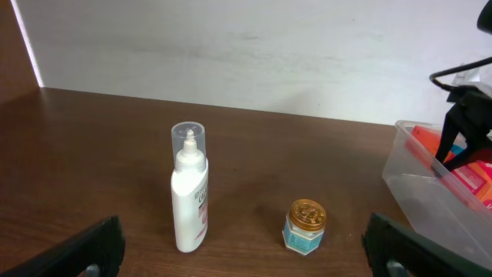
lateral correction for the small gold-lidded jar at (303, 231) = right
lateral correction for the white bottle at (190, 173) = left
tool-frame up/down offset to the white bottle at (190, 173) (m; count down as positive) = 0.06
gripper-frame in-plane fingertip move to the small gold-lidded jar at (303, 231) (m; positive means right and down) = [0.06, 0.13]
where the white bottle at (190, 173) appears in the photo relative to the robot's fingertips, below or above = above
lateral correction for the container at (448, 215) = right
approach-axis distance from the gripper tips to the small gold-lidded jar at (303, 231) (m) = 0.12
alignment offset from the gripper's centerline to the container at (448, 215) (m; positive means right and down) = [0.23, 0.13]
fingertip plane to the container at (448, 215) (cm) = 14
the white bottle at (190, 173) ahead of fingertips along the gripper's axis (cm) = 12
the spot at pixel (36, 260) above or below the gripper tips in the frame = below
